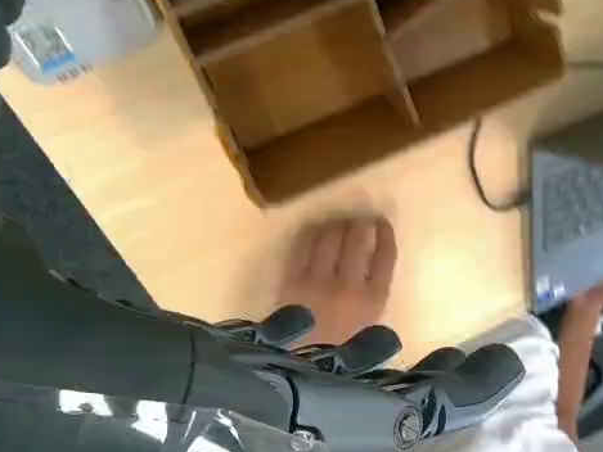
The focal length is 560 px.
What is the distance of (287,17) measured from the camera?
292 mm

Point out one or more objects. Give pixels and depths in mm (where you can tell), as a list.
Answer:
- sensor (67, 18)
- box (358, 39): 343 mm

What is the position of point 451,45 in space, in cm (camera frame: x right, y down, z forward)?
(10.5, -12.6, 37.7)

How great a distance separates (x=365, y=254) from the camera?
1.540 ft

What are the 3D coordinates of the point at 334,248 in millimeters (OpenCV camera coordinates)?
(29, 19, 473)

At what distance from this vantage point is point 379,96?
1.216 ft

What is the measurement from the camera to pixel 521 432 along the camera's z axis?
2.384ft

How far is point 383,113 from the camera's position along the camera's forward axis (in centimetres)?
35.6

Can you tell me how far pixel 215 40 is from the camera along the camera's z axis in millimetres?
294

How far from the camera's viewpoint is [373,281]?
0.47 meters

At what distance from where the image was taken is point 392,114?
0.35m
